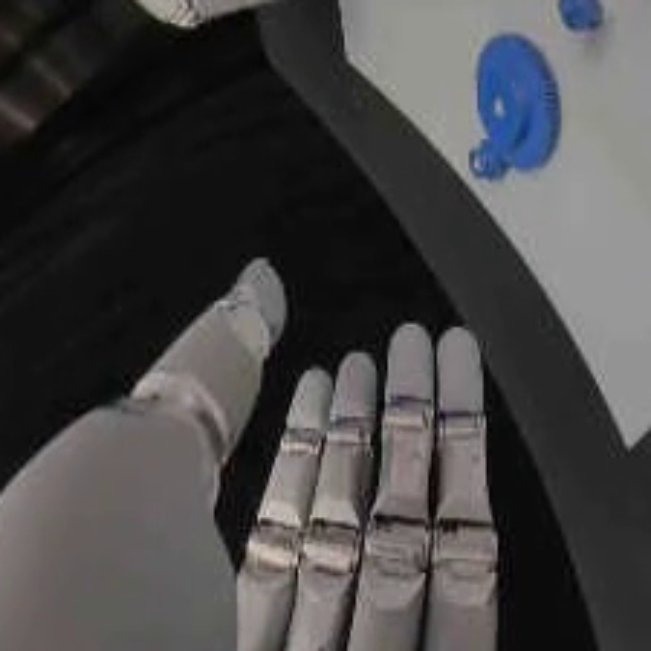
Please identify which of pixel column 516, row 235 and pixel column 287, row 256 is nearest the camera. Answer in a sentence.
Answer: Pixel column 516, row 235 is nearer the lens.
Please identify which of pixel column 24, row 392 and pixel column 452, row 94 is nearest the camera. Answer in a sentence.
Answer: Pixel column 452, row 94 is nearer the lens.
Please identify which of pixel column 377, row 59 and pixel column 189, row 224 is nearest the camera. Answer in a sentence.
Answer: Pixel column 377, row 59 is nearer the lens.
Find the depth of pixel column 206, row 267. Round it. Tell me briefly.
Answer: Maybe 0.88 m.
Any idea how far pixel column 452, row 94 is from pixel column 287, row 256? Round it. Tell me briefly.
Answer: Estimated: 0.63 m.
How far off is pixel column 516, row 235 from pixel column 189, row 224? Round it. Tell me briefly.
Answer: Looks like 0.84 m.
